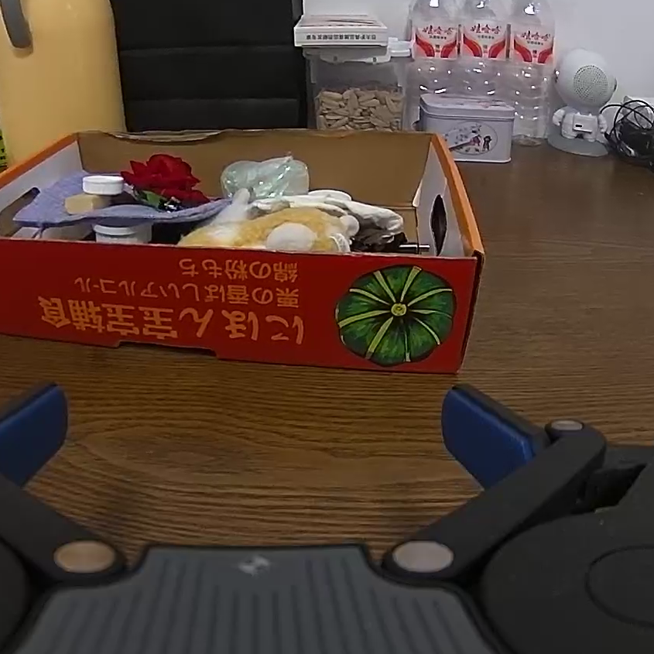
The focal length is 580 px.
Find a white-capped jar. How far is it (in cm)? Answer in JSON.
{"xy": [103, 186], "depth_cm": 38.1}
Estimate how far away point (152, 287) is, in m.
0.294
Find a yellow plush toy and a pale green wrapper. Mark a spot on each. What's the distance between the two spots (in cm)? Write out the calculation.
Yellow plush toy: at (279, 228), depth ≈ 28.9 cm
Pale green wrapper: at (264, 174), depth ≈ 42.2 cm
Offset in the image plane ≈ 4.6 cm
Depth offset = 42.2 - 28.9 = 13.3 cm
Straight-line distance = sqrt(offset in the image plane^2 + depth offset^2) = sqrt(4.6^2 + 13.3^2) = 14.1 cm
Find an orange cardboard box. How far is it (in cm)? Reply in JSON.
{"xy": [179, 306], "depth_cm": 29.6}
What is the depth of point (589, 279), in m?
0.366
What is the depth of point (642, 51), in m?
0.626
